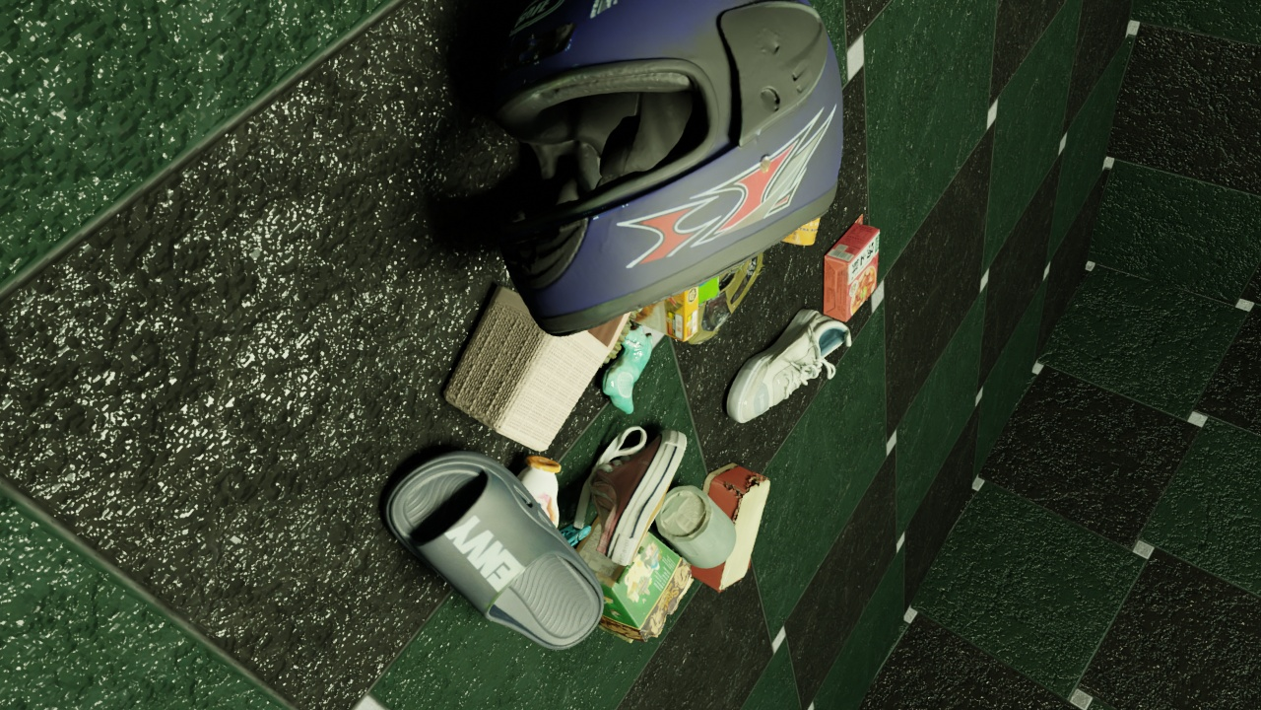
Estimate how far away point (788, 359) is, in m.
1.232
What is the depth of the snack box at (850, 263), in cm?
139.8
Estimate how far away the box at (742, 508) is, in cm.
130.0
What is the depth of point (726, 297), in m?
1.063
